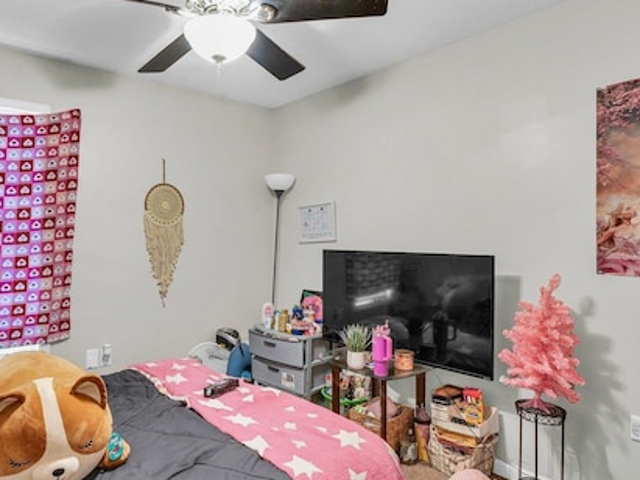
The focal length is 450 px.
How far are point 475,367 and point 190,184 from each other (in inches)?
96.1

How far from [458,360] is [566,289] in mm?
664

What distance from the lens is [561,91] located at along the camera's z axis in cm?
258

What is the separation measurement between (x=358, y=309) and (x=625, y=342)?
1.41 m

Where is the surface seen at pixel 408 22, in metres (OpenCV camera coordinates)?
(0.49, -1.24, 2.64)

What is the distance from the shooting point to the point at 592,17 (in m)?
2.48

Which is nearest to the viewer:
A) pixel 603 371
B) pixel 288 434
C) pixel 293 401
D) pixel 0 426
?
pixel 0 426

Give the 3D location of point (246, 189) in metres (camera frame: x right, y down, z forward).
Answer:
(-0.68, -0.46, 4.03)

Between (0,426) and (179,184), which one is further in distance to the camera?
(179,184)

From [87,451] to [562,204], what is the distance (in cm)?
248

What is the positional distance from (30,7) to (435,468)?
3434 millimetres

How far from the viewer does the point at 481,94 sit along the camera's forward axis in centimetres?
287

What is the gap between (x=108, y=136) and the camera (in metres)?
3.11

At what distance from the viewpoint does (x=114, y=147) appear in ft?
10.3

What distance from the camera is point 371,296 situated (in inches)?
122

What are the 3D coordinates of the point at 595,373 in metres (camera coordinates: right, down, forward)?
(1.34, 0.66, 2.47)

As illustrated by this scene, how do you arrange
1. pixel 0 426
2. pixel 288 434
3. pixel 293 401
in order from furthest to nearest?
1. pixel 293 401
2. pixel 288 434
3. pixel 0 426

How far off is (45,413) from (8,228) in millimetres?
1936

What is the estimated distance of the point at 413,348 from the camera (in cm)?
288

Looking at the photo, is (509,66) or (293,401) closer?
(293,401)

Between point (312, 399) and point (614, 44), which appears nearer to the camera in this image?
point (614, 44)

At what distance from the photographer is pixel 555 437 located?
258cm

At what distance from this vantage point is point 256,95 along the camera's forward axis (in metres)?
3.82
